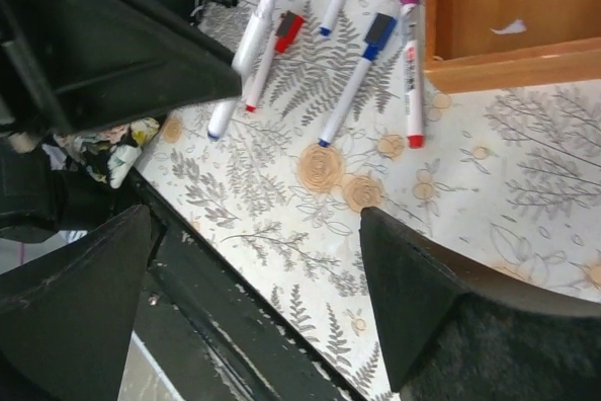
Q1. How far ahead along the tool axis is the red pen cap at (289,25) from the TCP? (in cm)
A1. Roughly 23.2 cm.

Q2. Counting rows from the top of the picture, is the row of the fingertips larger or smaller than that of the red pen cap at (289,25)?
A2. Larger.

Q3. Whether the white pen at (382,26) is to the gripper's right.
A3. Yep.

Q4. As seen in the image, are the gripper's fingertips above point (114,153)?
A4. Nope.

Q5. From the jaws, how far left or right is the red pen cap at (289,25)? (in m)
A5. Right by 0.027 m.

